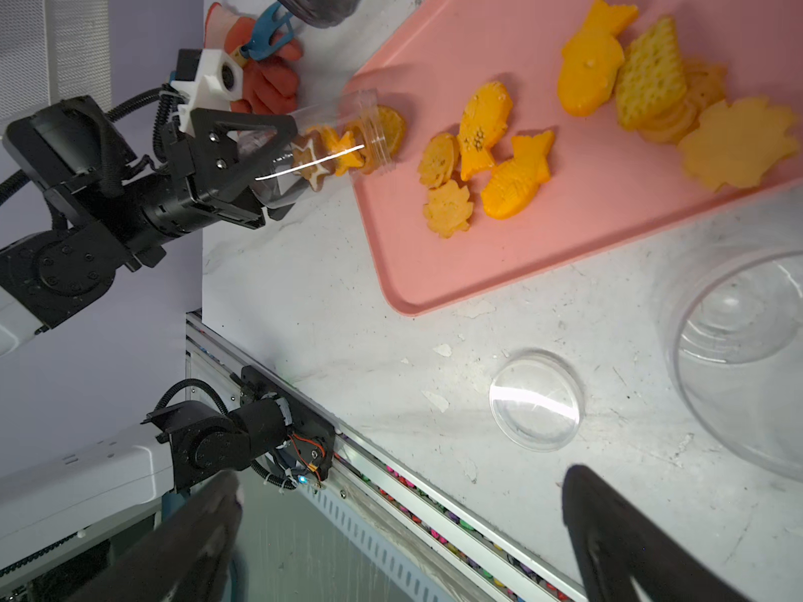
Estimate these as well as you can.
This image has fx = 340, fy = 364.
Operator: Leaving out the nearer of the lid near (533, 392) and the orange glove to the camera, is the lid the one left?
Robot: No.
Operator: In a left-right flipped copy of this picture, which side would the orange glove be on relative to the lid, right or left?
Robot: Right.
Operator: Is the gripper's horizontal pixel coordinate larger or smaller than the orange glove's, when x is measured from the left edge of the camera image?
Robot: Larger.
Operator: As the camera sees it, are both 'the gripper isn't right of the lid' and 'the lid isn't left of the gripper' true?
Robot: Yes.
